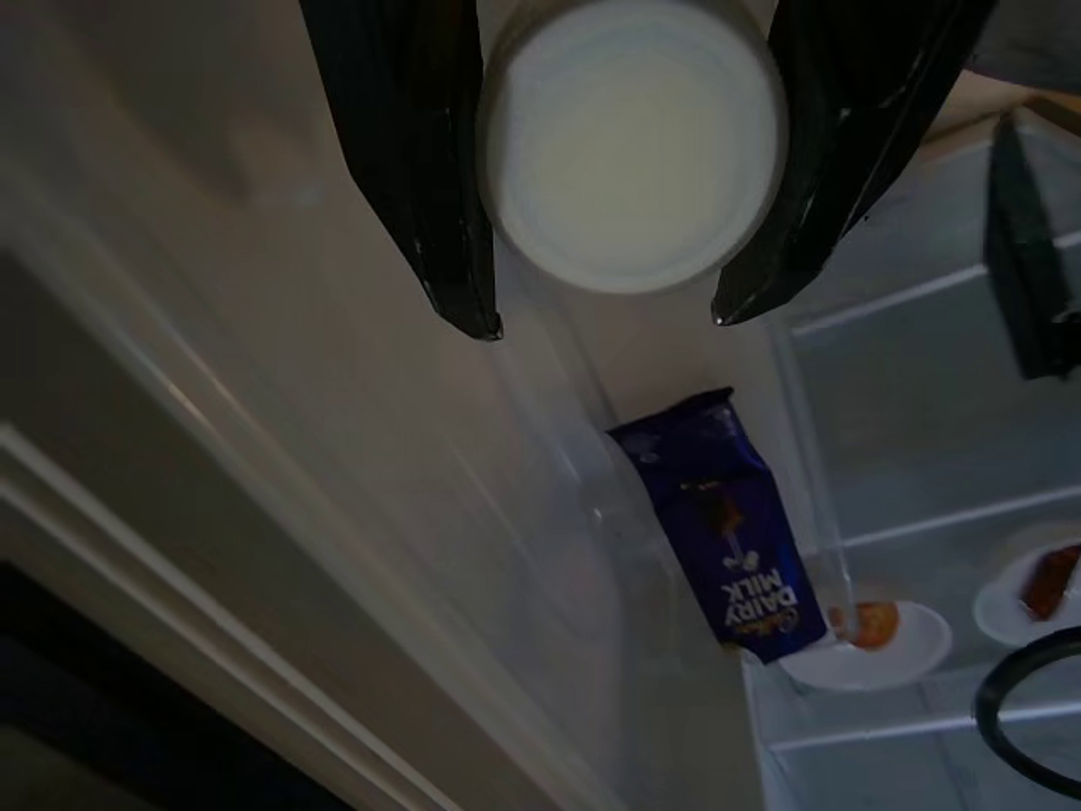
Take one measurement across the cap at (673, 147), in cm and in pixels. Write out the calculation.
Real span ≈ 3.4 cm
Edges: (477, 147), (786, 147)
Span in the image = 786 - 477 = 309 px
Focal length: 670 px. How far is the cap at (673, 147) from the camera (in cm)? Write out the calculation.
Depth = focal length × real span / span in the image = 670 × 3.4 / 309 = 7.4 cm
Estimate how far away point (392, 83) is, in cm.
6.4
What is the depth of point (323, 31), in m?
0.063
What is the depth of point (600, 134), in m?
0.074
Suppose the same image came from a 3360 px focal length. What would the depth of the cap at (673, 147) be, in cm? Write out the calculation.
Depth = focal length × real span / span in the image = 3360 × 3.4 / 309 = 37.0 cm
